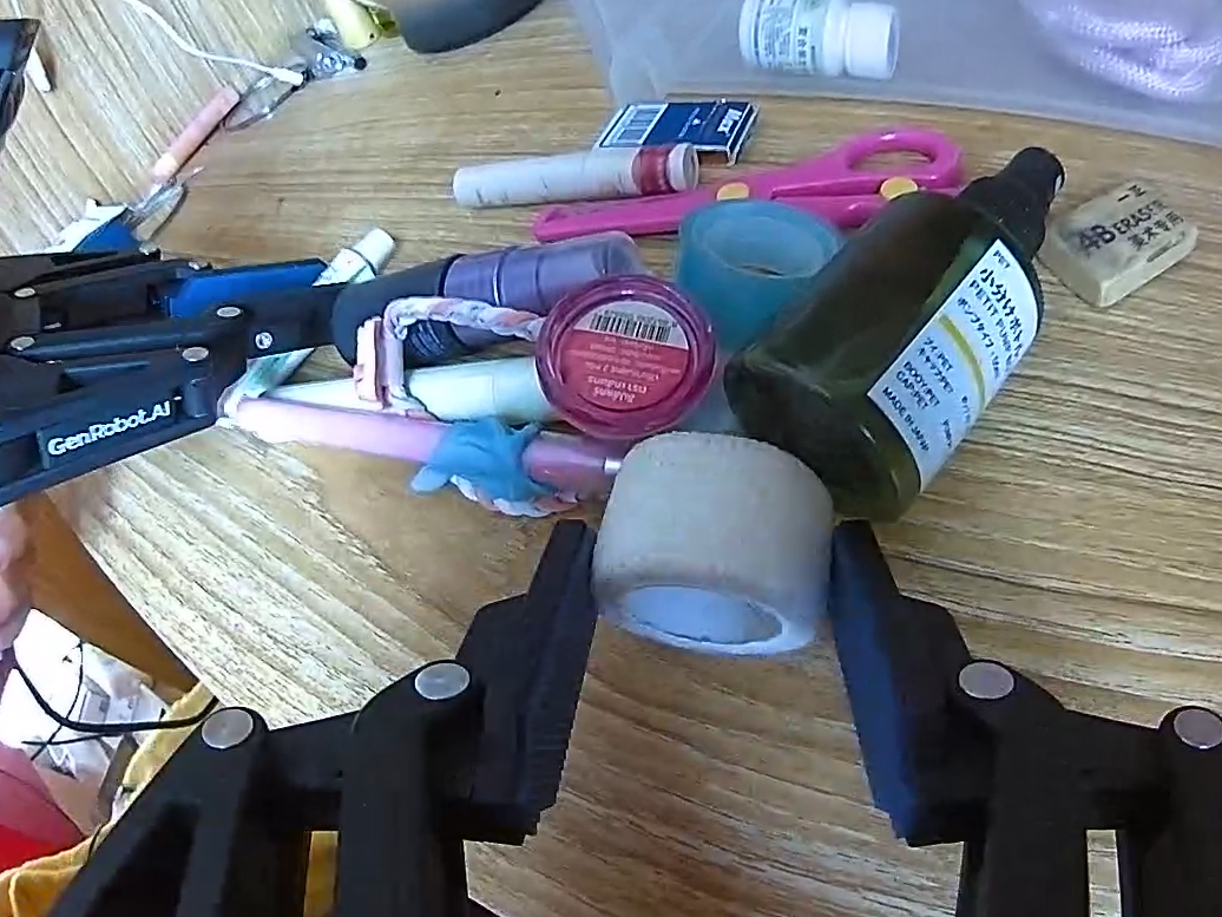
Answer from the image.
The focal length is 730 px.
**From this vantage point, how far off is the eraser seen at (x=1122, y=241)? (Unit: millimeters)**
The eraser seen at (x=1122, y=241) sits about 152 mm away.

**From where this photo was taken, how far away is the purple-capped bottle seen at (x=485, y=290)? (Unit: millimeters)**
162 mm or so.

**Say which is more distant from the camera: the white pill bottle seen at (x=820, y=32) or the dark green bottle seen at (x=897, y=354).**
the white pill bottle

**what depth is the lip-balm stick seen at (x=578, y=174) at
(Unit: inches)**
The lip-balm stick seen at (x=578, y=174) sits about 8.5 in away.

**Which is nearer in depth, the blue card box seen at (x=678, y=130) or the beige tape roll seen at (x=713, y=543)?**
Looks like the beige tape roll.

